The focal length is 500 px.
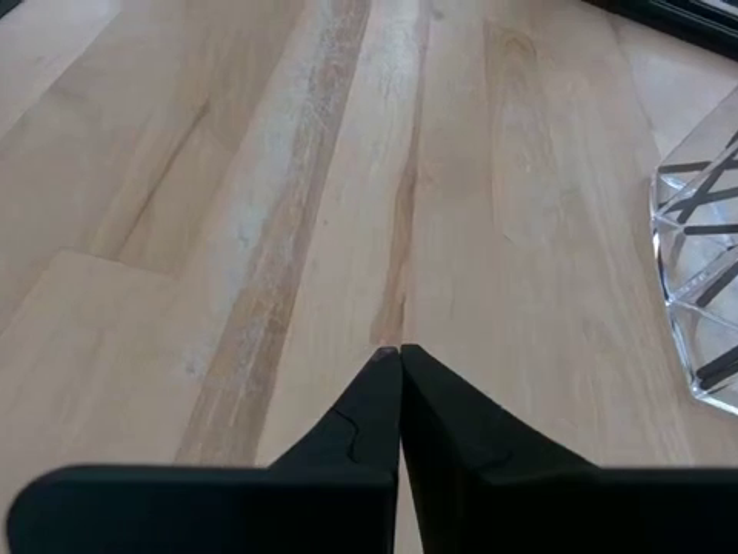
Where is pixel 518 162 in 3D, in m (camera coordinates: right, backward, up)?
(0.093, -0.314, 0.071)

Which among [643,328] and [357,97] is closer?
[643,328]

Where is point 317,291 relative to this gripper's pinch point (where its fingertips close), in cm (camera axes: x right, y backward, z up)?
(-2.8, -10.1, 1.3)

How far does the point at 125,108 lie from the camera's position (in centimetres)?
23.8

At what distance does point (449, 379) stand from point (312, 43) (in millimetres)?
292

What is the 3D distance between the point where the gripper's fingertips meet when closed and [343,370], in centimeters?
8.7

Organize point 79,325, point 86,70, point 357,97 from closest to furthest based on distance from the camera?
1. point 79,325
2. point 86,70
3. point 357,97

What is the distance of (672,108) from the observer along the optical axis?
1.410 ft

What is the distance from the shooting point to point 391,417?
7.0 cm

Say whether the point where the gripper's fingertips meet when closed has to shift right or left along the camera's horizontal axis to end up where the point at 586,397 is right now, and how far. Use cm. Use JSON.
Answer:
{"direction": "right", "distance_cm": 9.1}

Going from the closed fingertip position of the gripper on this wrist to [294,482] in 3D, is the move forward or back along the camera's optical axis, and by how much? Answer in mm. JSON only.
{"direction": "back", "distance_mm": 75}

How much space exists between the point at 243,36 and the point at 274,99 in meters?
0.060

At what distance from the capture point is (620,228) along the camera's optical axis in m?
0.305

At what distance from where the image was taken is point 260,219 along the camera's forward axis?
0.734 ft

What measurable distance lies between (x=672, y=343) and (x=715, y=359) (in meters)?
0.026

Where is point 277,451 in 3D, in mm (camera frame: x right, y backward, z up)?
(-31, -167, -60)

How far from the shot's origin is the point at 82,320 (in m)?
0.172

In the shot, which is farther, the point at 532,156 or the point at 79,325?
the point at 532,156

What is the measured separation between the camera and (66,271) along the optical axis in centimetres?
18.1

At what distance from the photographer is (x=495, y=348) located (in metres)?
0.223

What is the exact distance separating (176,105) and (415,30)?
0.205 m

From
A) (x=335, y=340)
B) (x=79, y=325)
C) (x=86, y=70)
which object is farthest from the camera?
(x=86, y=70)

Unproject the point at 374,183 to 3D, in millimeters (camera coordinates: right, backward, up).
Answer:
(3, -261, 49)

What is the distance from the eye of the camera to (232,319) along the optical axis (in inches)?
7.52

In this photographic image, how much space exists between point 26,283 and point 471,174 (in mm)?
227

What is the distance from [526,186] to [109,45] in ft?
0.815
